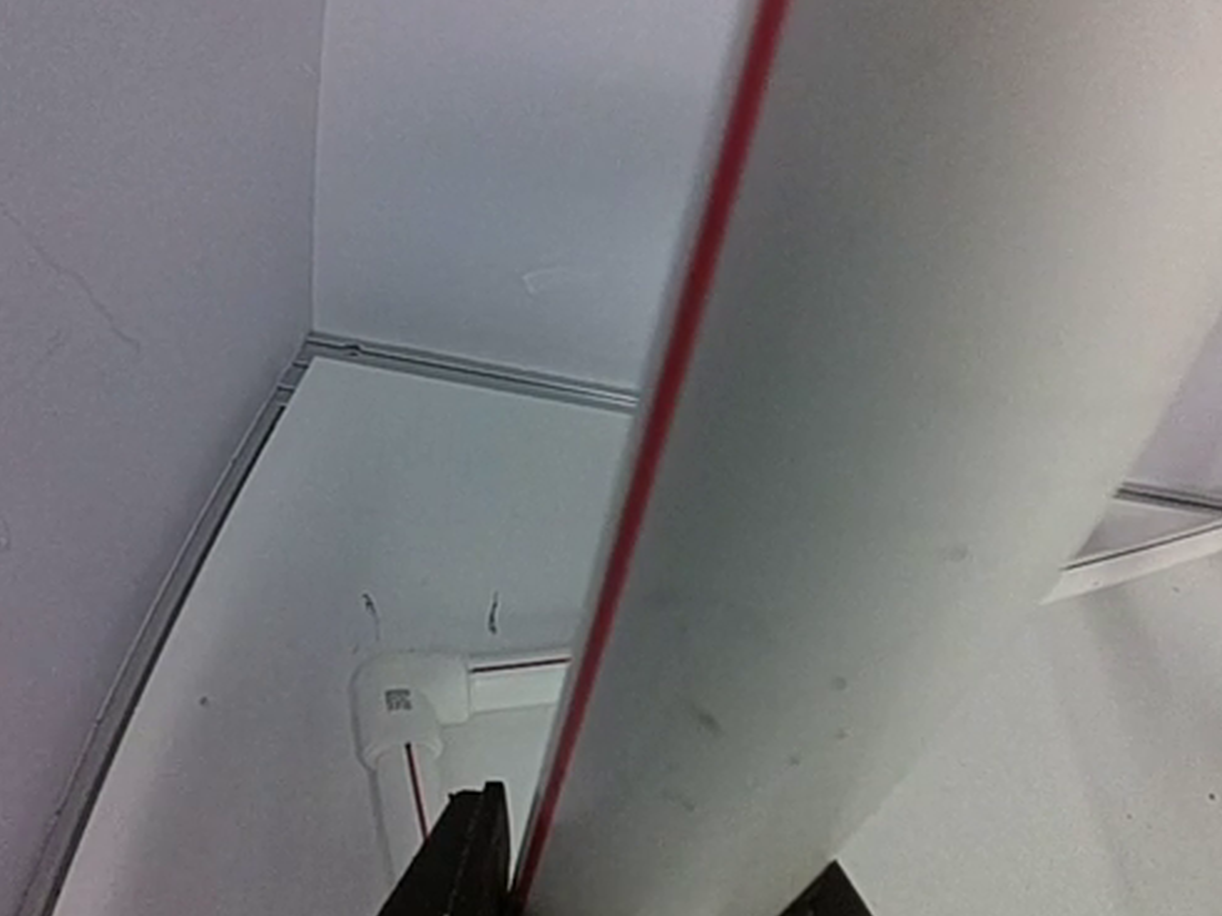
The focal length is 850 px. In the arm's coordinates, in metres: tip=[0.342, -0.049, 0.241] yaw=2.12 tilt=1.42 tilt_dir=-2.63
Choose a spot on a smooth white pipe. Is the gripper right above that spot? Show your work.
Smooth white pipe: at (1049, 53)
Spot straight below the gripper: below the image
Gap right in the image ≈ -0.003 m
Gap up in the image ≈ -0.013 m (measured parallel to the ground, though from here the point appears above the landing spot)
Image right, in the arm's axes = (cos(yaw), sin(yaw)) = (cos(2.12), sin(2.12)) = (-0.522, 0.853)
Image up, in the arm's axes = (-sin(yaw), cos(yaw)) = (-0.853, -0.522)
Move = gap right × image right + gap up × image up = -0.003 × (-0.522, 0.853) + (-0.013) × (-0.853, -0.522) = (0.013, 0.004) m
Goal = tip + move = (0.342, -0.049) + (0.013, 0.004) = (0.355, -0.045) m
Length of the move = √(0.013² + 0.004²) = 0.014 m
Lined up (within 0.02 m)? 0.014 < 0.02, so yes
